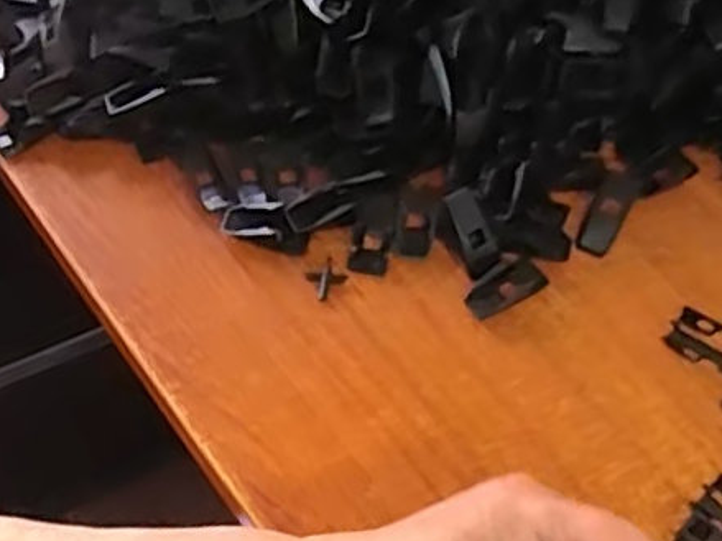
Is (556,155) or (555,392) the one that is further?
(556,155)

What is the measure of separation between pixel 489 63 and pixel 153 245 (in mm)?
184

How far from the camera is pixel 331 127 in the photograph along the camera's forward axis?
0.478 metres

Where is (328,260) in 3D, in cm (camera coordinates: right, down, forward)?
(-1.6, -0.4, 45.3)

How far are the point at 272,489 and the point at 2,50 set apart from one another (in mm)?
267

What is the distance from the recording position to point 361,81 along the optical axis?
47.2 cm

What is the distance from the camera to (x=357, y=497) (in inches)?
15.35

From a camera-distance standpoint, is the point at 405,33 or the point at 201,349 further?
the point at 405,33

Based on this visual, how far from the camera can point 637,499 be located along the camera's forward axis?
40.0cm

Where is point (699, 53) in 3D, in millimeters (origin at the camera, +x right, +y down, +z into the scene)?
(169, -108, 491)

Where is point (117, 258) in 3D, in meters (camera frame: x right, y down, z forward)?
(-0.114, -0.005, 0.450)

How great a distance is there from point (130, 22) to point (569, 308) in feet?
0.837

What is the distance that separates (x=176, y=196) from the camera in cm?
46.8

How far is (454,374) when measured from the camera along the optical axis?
1.395 feet

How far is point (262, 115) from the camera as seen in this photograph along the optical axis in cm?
47.8

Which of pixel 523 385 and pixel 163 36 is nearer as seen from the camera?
pixel 523 385

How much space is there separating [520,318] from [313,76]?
0.504ft

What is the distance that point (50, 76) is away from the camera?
47.7cm

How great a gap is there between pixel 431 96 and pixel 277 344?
14.5cm

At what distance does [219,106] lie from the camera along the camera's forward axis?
1.564 ft

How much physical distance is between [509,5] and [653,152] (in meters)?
0.106
